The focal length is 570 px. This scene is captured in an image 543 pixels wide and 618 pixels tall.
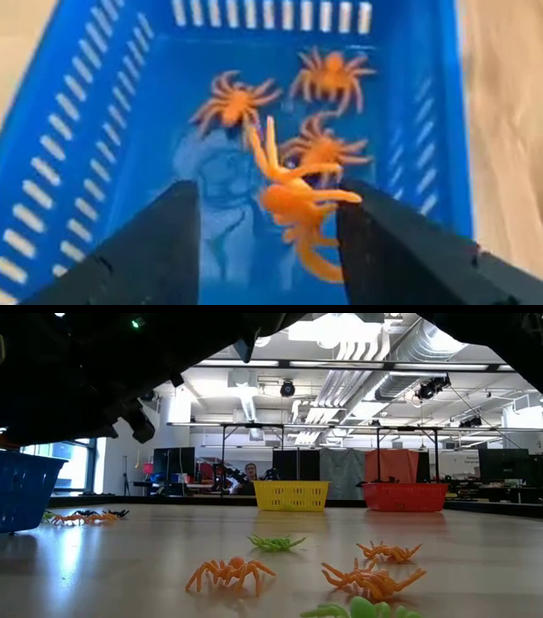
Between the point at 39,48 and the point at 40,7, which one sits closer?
the point at 39,48

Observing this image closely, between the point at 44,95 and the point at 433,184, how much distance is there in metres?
0.10

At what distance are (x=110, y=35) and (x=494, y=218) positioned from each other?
0.14m

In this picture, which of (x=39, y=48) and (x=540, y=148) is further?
(x=540, y=148)

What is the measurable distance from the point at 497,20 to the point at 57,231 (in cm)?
17.9

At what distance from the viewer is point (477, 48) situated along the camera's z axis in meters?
0.22

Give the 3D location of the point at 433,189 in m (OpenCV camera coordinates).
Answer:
(0.039, 0.008, 0.142)

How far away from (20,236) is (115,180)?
0.05 meters

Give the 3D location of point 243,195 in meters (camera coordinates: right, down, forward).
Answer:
(-0.010, 0.014, 0.189)

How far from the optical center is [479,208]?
0.614 feet

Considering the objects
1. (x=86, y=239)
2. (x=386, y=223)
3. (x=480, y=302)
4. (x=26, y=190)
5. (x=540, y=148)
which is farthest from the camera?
(x=540, y=148)

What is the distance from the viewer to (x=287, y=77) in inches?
8.31

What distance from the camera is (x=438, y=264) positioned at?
0.07m

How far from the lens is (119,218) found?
0.19 meters

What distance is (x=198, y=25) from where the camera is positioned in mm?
219

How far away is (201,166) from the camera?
196 mm

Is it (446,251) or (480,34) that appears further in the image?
(480,34)

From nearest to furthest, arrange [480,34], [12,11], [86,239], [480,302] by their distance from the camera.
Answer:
[480,302]
[86,239]
[480,34]
[12,11]

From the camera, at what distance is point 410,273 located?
78mm

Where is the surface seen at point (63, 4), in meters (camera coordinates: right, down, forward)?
(-0.062, -0.044, 0.161)

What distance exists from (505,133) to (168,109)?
0.388 ft

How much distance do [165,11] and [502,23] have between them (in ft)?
0.43

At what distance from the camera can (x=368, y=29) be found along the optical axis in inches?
8.33
